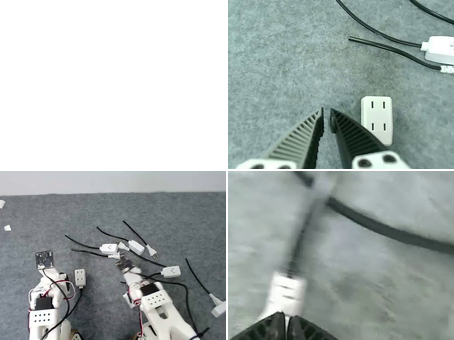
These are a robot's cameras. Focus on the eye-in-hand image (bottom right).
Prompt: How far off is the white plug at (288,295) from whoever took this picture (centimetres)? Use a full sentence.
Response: Looking through the camera, the white plug at (288,295) is about 13.0 centimetres away.

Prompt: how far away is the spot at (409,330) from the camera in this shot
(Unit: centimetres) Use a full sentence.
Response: The spot at (409,330) sits 14.3 centimetres from the camera.

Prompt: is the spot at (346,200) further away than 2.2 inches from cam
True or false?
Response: true

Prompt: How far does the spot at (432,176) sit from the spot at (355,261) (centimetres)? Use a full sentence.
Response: Taking depth into account, the spot at (355,261) and the spot at (432,176) are 4.2 centimetres apart.

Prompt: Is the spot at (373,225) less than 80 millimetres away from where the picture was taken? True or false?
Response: false

